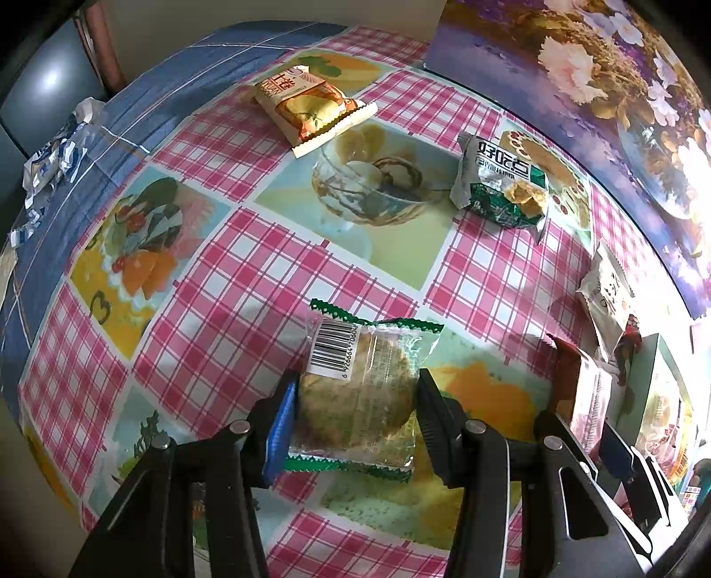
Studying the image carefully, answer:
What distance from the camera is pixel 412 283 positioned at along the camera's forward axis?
0.478ft

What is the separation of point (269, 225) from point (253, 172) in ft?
0.158

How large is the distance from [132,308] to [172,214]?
0.069m

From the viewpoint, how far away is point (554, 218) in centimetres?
17.1

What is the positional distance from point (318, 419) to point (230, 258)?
100 mm

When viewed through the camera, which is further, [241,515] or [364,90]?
[364,90]

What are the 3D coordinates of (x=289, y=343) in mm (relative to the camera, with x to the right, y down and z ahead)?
(-32, 19, 132)

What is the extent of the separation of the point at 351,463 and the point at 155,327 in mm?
130

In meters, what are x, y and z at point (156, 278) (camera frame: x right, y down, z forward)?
(-0.122, -0.017, 0.135)

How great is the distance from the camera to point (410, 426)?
0.356 ft

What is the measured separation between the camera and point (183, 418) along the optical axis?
0.116 metres

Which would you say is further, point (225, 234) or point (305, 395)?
point (225, 234)

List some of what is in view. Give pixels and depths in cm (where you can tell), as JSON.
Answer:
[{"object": "clear cookie packet", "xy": [360, 391]}, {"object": "checked tablecloth", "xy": [249, 267], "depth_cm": 14.1}]

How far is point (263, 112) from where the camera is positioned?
7.08 inches

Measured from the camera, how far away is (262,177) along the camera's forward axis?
0.159m

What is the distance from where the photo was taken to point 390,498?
113 mm

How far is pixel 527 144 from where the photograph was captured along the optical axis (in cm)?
19.7

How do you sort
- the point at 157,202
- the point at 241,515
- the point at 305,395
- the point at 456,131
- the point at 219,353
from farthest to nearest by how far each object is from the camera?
the point at 456,131 → the point at 157,202 → the point at 219,353 → the point at 305,395 → the point at 241,515
